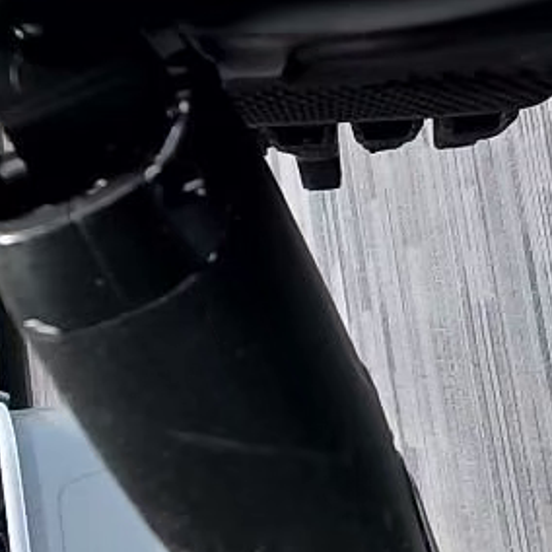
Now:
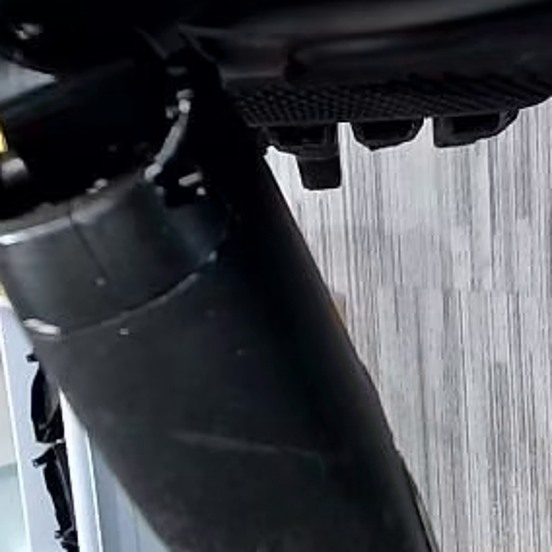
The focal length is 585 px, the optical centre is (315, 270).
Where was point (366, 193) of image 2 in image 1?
hidden
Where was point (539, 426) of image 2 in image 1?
hidden
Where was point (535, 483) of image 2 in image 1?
hidden
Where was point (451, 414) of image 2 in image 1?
hidden
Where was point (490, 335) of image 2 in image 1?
hidden
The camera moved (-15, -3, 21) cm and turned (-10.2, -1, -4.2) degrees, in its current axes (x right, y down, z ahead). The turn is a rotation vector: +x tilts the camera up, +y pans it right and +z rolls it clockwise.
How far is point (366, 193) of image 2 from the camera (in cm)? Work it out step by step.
In image 1: hidden, so can't triangulate
Depth by eye: about 92.1 cm
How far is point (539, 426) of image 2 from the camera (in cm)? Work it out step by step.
In image 1: hidden, so can't triangulate
Depth by eye: about 71.2 cm
